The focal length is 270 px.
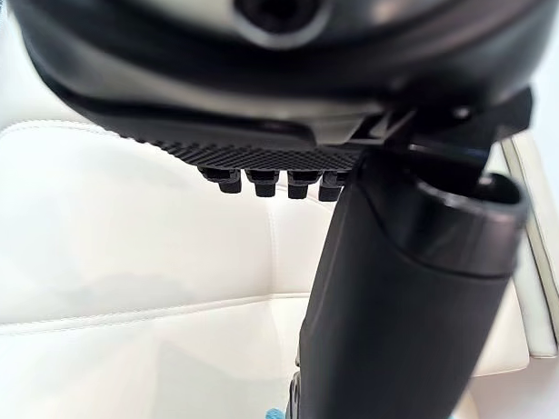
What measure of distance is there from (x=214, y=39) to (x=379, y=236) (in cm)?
3.9

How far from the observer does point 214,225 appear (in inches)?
13.79

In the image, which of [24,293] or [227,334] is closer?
[24,293]

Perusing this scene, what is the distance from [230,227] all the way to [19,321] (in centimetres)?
21.6

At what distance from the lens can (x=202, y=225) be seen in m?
0.34

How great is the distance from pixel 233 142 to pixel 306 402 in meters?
0.07

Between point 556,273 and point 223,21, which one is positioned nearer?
point 223,21

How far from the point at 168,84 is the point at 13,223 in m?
0.29

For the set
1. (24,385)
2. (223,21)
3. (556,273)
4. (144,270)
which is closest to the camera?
(223,21)

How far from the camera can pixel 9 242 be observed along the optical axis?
23.4cm

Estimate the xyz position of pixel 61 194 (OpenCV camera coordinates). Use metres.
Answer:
(-0.197, -0.013, 0.255)

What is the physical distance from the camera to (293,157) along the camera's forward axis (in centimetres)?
7.0

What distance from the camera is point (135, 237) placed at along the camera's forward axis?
281 millimetres

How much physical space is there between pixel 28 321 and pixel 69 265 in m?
0.05

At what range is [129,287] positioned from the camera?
26.6 centimetres

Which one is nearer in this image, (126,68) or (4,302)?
(126,68)

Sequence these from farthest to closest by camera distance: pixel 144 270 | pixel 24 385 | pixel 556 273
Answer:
pixel 556 273 > pixel 144 270 > pixel 24 385

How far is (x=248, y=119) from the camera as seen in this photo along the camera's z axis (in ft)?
0.16

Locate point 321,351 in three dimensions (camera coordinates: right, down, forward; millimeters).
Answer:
(10, 33, 61)

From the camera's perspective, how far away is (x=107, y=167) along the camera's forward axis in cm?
28.3

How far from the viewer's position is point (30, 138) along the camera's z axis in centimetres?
26.3

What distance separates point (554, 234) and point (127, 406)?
2.575ft

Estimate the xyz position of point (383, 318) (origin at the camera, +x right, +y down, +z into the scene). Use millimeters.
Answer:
(19, 20, 48)
